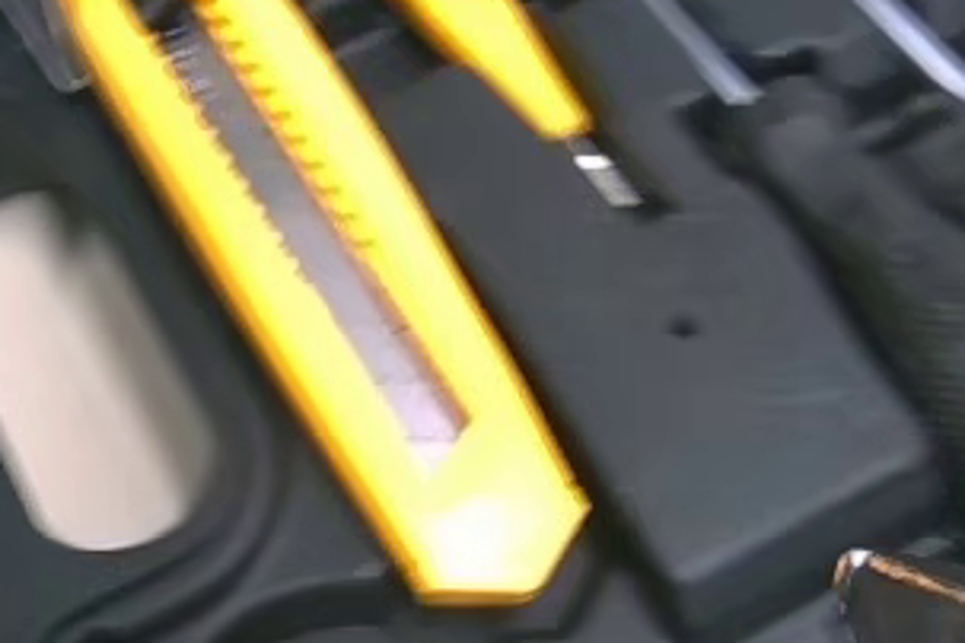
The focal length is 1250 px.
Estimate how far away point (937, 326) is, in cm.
16.1
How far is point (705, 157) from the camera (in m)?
0.179
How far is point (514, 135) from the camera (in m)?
0.182
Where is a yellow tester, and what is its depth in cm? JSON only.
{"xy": [240, 113], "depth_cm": 17.7}
